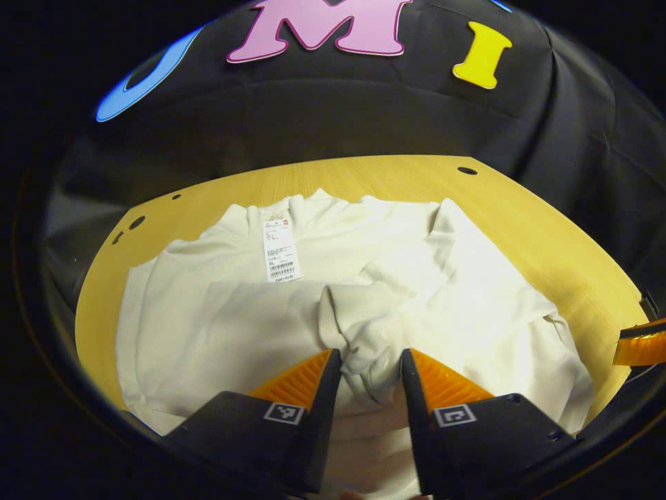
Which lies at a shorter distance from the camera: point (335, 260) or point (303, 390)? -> point (303, 390)
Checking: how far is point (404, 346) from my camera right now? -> 14 cm
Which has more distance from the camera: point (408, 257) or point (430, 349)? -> point (408, 257)
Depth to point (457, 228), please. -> 24 cm
